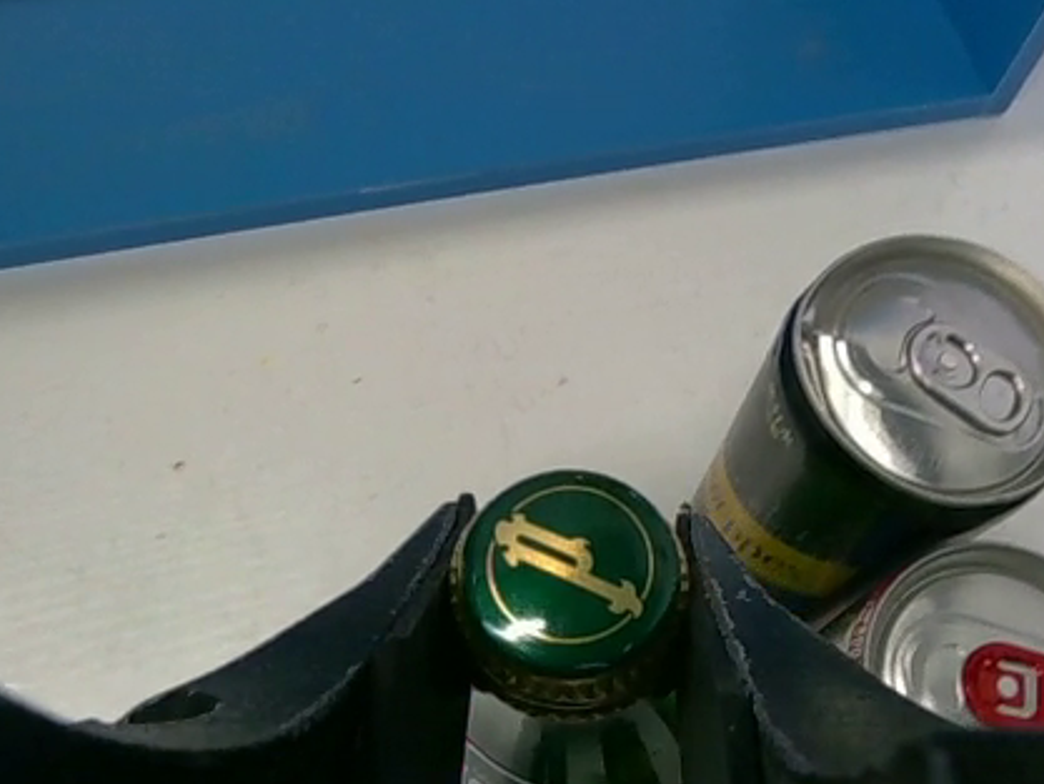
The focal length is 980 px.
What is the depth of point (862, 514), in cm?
17.8
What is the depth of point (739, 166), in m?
0.376
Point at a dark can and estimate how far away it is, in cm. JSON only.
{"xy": [912, 409], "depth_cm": 17.1}
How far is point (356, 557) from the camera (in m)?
0.296
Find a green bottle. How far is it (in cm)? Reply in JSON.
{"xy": [572, 574], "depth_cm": 11.5}
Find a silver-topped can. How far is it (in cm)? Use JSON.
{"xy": [985, 634], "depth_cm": 16.9}
